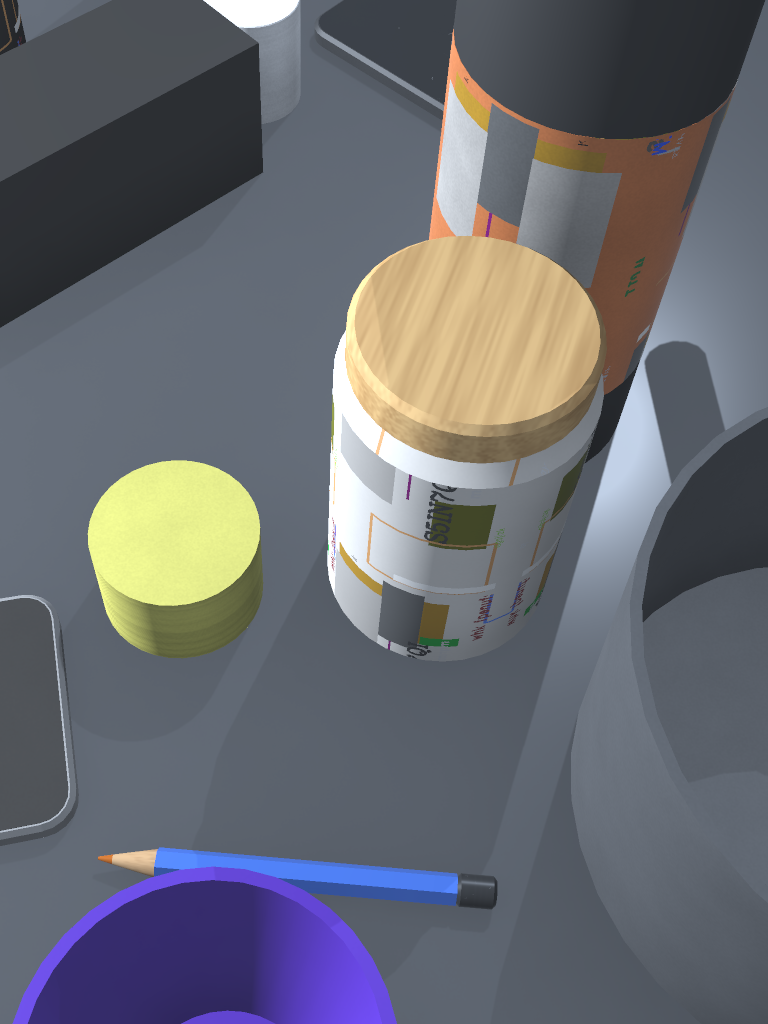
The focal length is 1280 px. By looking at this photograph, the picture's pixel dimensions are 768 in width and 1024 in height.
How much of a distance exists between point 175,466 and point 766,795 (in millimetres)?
205

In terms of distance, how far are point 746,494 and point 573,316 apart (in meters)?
0.093

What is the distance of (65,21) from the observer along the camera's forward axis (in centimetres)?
56.1

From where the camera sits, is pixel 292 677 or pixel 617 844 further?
pixel 292 677

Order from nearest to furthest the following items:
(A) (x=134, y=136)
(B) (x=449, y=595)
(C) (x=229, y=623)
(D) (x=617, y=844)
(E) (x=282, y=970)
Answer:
(E) (x=282, y=970)
(D) (x=617, y=844)
(B) (x=449, y=595)
(C) (x=229, y=623)
(A) (x=134, y=136)

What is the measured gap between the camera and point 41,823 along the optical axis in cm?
36.0

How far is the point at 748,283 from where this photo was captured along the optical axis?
1.633 feet

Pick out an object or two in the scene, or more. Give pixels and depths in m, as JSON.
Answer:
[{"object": "jar", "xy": [458, 441], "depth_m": 0.304}]

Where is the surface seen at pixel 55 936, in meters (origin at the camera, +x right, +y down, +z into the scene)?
(-0.090, 0.117, 0.352)

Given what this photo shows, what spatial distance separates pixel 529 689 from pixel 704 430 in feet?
0.407

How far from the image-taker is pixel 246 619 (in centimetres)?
40.1

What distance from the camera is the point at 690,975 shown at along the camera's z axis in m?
0.331

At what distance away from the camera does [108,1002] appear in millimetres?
300

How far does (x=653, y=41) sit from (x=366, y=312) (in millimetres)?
92

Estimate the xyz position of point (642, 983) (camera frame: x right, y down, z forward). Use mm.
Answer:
(71, 130, 353)

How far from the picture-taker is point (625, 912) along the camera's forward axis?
0.349m

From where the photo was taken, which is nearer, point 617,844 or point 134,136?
point 617,844

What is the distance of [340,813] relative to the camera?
37.5cm
